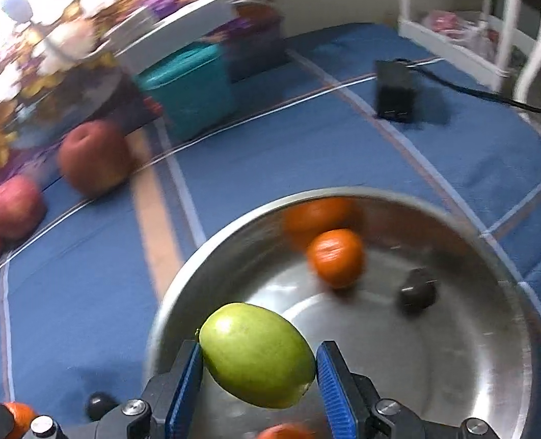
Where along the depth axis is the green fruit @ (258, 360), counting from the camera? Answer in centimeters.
The camera is 10.6 centimeters from the green fruit @ (258, 360).
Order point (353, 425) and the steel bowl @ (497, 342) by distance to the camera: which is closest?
Point (353, 425) is in front.
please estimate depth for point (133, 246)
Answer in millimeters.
250 millimeters.
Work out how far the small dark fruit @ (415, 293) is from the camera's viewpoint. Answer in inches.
It's about 6.9 inches away.
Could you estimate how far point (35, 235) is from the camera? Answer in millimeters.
291 millimeters.
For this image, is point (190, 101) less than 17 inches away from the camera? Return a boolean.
True
